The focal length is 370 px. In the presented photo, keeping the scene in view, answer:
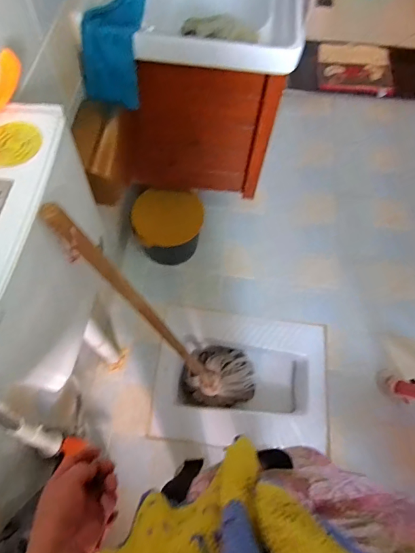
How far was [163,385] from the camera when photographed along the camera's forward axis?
4.086 ft

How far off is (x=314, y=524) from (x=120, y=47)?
2.774 feet

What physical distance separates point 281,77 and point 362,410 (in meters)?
1.04

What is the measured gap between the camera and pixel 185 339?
1.39 metres

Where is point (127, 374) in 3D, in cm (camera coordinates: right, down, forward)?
(-27.5, 33.3, 126.3)

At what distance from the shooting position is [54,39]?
648mm

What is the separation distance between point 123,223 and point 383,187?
1.13 meters

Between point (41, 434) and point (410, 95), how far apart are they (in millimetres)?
2422

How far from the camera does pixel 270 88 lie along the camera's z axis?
827 millimetres

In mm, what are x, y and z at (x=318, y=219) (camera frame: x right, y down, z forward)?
(475, -250, 1625)

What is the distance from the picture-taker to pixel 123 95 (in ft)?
2.74

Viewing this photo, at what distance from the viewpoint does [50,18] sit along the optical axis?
624mm

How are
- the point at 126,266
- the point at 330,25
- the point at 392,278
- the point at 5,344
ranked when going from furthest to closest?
the point at 330,25, the point at 392,278, the point at 126,266, the point at 5,344

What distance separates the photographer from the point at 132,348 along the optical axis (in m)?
1.27

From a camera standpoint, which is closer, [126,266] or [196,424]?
[196,424]

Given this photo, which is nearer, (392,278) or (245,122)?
(245,122)

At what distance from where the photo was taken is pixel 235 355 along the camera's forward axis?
1.41 m

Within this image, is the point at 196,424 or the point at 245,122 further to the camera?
the point at 196,424

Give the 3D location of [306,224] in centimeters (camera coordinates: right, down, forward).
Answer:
(42.1, -22.6, 161.0)

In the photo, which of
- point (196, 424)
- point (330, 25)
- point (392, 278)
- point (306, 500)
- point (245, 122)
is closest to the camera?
point (306, 500)

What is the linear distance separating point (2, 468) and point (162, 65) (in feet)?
2.92

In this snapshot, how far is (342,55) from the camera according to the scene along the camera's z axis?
180.1 centimetres

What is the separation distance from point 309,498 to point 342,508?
0.02m
